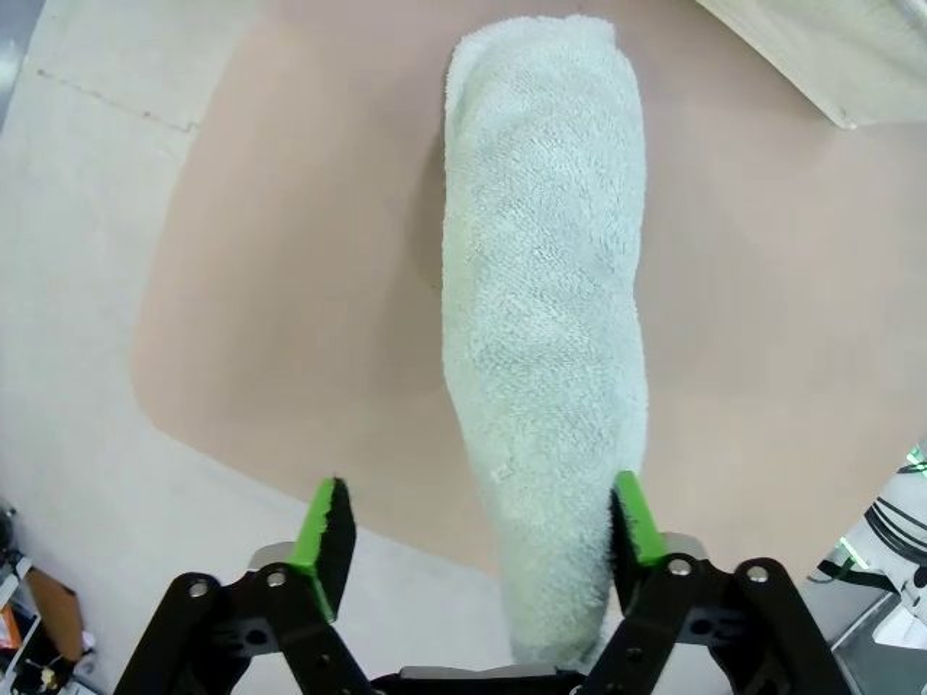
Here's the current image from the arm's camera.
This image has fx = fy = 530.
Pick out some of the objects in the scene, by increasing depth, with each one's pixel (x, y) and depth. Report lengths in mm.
1. light green towel: [543, 351]; 147 mm
2. brown cardboard box: [288, 335]; 286 mm

